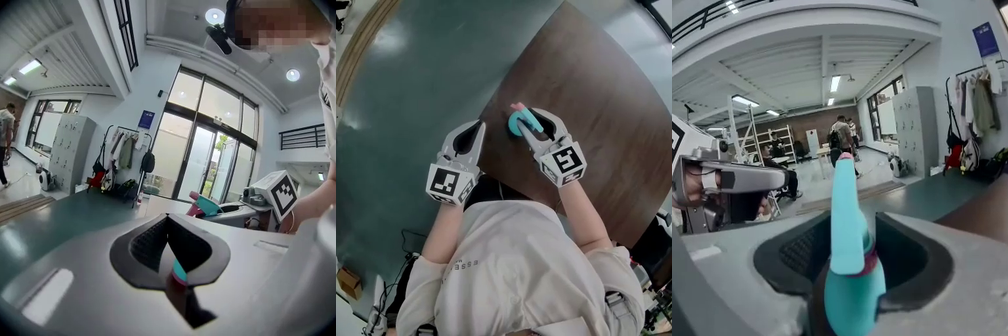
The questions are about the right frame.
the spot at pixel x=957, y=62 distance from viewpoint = 1.1 metres.
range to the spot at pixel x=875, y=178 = 3.0 metres.
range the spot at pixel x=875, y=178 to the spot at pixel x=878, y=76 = 3.0 metres.
